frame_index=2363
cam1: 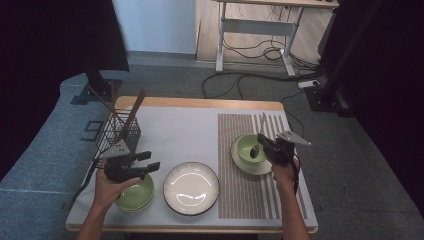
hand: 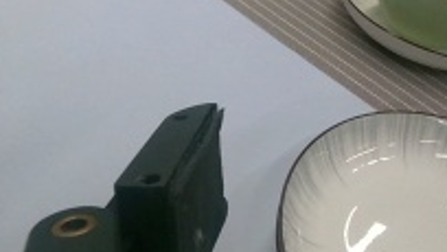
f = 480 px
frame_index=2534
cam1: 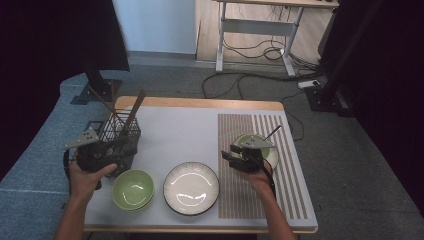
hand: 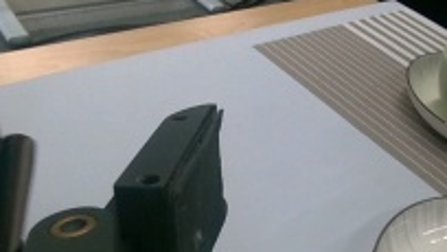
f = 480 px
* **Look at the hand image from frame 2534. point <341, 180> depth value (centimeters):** 38
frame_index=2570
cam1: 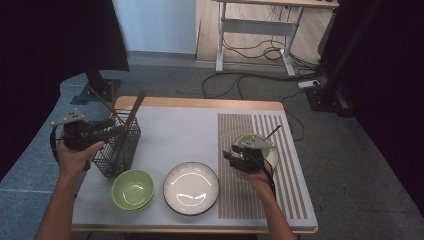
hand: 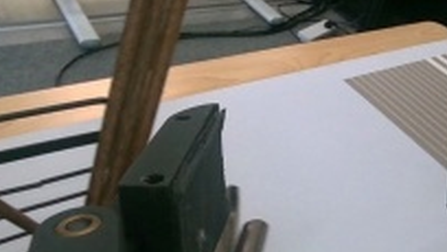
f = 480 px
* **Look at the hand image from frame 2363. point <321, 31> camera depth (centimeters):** 41
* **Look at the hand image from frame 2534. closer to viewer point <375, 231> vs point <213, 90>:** point <375, 231>
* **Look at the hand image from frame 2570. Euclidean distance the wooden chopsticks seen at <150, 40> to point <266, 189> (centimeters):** 21
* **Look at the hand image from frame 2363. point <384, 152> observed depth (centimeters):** 28
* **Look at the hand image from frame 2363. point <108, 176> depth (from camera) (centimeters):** 28
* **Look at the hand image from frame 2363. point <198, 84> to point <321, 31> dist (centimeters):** 13
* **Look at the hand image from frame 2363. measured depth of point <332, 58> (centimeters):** 38
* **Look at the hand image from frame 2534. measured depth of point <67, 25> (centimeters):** 183
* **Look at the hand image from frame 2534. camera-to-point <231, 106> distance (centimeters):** 45
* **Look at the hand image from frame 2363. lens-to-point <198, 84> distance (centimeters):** 34
